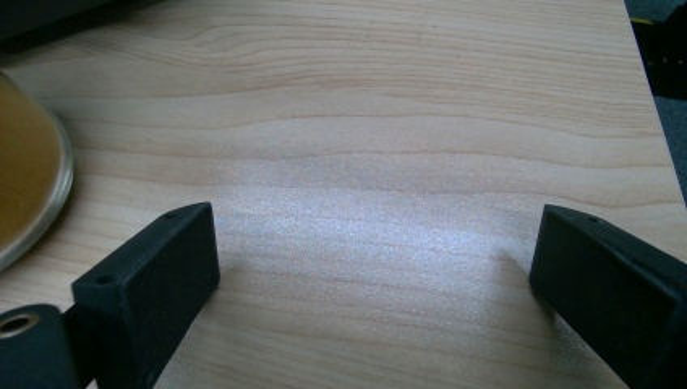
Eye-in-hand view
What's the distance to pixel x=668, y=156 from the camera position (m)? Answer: 0.090 meters
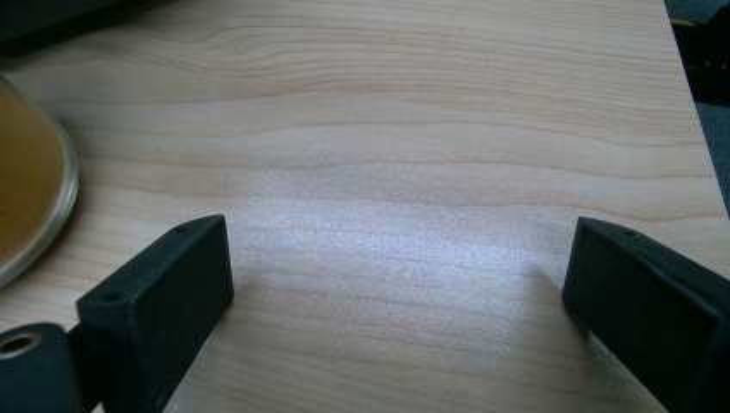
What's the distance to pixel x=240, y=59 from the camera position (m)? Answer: 0.106 meters
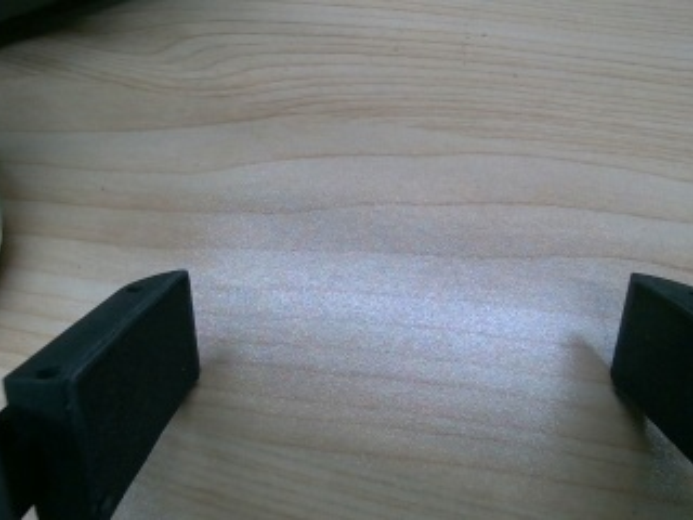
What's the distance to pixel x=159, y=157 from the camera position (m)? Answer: 0.097 meters
